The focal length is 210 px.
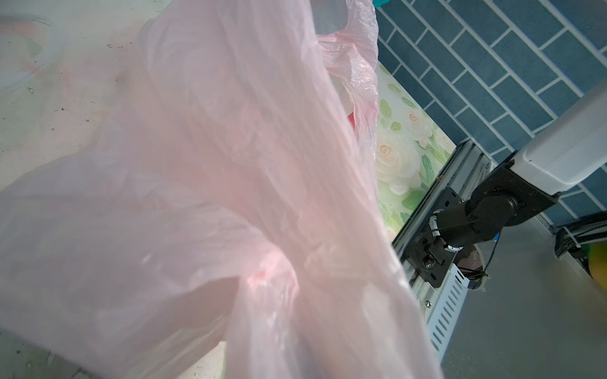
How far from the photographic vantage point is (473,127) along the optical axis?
1.735 ft

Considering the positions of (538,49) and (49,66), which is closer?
(49,66)

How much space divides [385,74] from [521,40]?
0.795 feet

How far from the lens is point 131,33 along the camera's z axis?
0.31 meters

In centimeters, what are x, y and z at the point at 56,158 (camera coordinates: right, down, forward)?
(-25.2, -4.6, 22.3)

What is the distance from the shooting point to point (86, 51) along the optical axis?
27.5cm

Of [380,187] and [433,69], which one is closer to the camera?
[380,187]

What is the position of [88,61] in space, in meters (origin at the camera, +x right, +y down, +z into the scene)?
(-0.265, -0.172, 0.271)

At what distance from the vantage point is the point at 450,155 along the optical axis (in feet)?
1.60

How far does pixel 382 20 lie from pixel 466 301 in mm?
622

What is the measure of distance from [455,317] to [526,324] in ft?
0.58

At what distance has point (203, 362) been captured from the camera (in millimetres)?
185

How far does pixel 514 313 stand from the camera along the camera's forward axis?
0.38 meters

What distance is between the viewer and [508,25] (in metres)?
0.41

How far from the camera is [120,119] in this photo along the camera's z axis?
0.26 m

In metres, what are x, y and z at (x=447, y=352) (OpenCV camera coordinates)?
(0.219, 0.199, 0.307)

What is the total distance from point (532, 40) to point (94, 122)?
0.73 m

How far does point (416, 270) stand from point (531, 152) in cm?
19.5

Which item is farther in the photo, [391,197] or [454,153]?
[454,153]

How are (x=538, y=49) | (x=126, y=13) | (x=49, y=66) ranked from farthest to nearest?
(x=538, y=49), (x=126, y=13), (x=49, y=66)

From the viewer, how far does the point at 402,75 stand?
574mm

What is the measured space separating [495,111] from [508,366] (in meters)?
0.48

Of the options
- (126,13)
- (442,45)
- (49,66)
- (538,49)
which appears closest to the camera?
(49,66)
